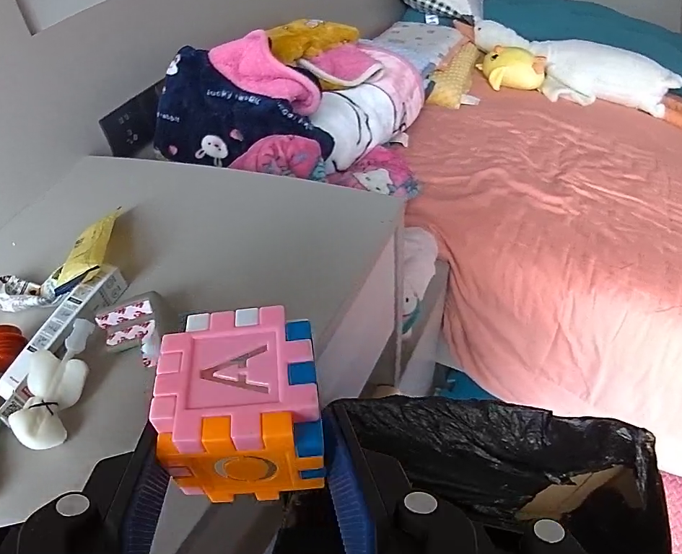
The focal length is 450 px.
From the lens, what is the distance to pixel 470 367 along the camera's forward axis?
934 millimetres

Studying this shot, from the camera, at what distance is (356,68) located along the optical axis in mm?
815

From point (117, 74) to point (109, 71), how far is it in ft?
0.059

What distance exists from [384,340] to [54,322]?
34.3cm

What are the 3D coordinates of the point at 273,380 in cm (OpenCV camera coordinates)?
(-1.6, 2.5, 10.6)

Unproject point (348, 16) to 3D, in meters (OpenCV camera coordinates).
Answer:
(0.065, -0.834, 1.257)

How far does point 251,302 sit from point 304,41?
0.593 meters

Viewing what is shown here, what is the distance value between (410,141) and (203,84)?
556 millimetres

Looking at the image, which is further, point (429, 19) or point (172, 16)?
point (429, 19)

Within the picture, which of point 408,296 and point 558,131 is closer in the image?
point 408,296

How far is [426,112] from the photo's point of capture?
1.131 m

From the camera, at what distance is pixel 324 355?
32.3 cm

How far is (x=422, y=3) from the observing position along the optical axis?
58.80 inches

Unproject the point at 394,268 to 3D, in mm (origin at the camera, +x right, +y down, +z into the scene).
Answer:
(54, -9, 446)

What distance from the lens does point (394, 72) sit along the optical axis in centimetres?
89.8

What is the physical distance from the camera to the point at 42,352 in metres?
0.274

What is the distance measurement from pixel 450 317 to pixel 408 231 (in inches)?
8.13

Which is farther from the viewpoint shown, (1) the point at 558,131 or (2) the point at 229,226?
(1) the point at 558,131

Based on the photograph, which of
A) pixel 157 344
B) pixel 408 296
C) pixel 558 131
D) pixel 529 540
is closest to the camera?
pixel 529 540

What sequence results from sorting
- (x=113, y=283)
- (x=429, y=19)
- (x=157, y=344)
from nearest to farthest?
(x=157, y=344) < (x=113, y=283) < (x=429, y=19)

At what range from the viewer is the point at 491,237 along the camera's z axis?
78.4 centimetres

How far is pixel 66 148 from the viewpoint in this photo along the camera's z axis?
55.2 centimetres

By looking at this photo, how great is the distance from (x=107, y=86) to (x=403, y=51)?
88.6cm
